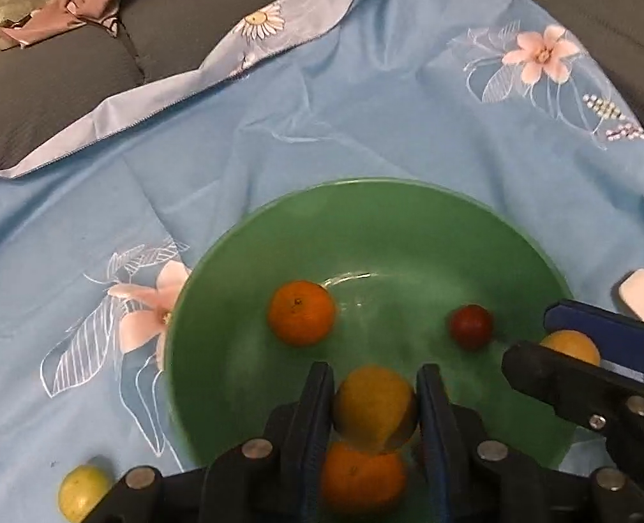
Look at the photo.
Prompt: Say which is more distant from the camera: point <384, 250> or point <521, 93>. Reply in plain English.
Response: Of point <384, 250> and point <521, 93>, the more distant from the viewpoint is point <521, 93>.

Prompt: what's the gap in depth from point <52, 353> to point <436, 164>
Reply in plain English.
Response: Measured from the camera, point <436, 164> sits behind point <52, 353> by 5.1 inches.

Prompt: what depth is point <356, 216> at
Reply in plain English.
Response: The z-distance from the camera to point <356, 216> is 9.9 inches.

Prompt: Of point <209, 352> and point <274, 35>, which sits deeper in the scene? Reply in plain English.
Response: Of point <209, 352> and point <274, 35>, the one with the larger depth is point <274, 35>.

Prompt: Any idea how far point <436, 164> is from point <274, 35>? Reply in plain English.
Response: The real-world distance between point <436, 164> and point <274, 35> is approximately 11.3 inches.

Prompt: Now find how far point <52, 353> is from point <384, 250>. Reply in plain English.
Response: The straight-line distance between point <384, 250> and point <52, 353> is 10.2 inches.

